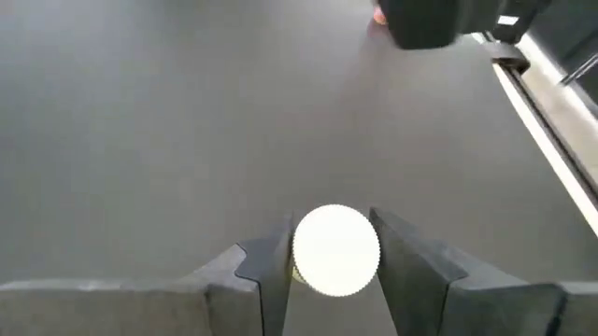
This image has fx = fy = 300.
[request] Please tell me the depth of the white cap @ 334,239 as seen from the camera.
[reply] 3.5 in
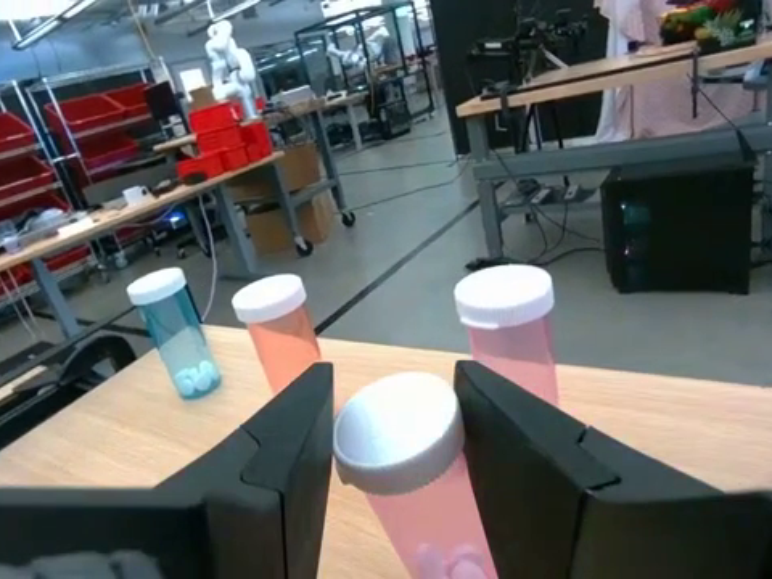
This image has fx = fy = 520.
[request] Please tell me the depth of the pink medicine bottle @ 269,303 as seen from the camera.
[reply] 7.3 in
